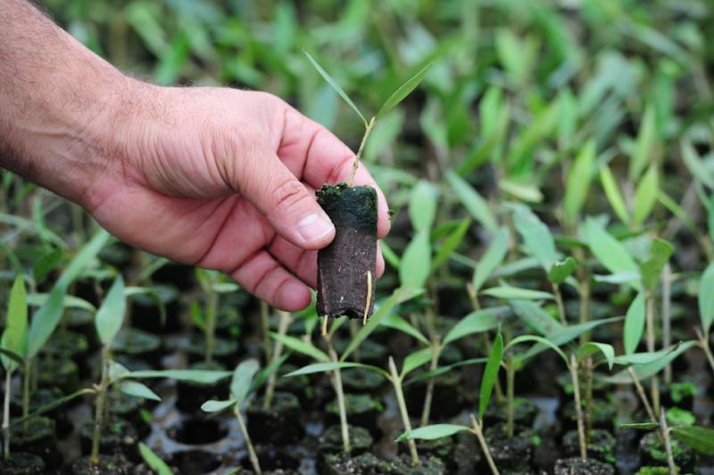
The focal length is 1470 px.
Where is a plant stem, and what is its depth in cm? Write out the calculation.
Location: (651, 347)
Edges: (648, 290), (656, 412)
Apparent size = √((656 − 648)² + (412 − 290)²) = 122 px
Physical size ≈ 6.4 cm
Depth = focal length × physical size ÷ apparent size = 1470 × 6.4 ÷ 122 = 77.1 cm
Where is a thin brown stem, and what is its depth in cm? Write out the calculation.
Location: (402, 409)
Edges: (390, 356), (416, 465)
Apparent size = √((416 − 390)² + (465 − 356)²) = 112 px
Physical size ≈ 5.6 cm
Depth = focal length × physical size ÷ apparent size = 1470 × 5.6 ÷ 112 = 73.5 cm
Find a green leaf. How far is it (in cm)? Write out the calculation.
Location: (180, 375)
Edges: (121, 375), (228, 376)
Apparent size = √((228 − 121)² + (376 − 375)²) = 107 px
Physical size ≈ 5.3 cm
Depth = focal length × physical size ÷ apparent size = 1470 × 5.3 ÷ 107 = 72.8 cm
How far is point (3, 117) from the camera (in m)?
0.73
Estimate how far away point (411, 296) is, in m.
0.75
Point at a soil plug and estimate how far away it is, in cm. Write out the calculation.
Location: (348, 253)
Edges: (344, 315), (352, 187)
Apparent size = √((352 − 344)² + (315 − 187)²) = 128 px
Physical size ≈ 6.0 cm
Depth = focal length × physical size ÷ apparent size = 1470 × 6.0 ÷ 128 = 68.9 cm
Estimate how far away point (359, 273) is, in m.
0.68
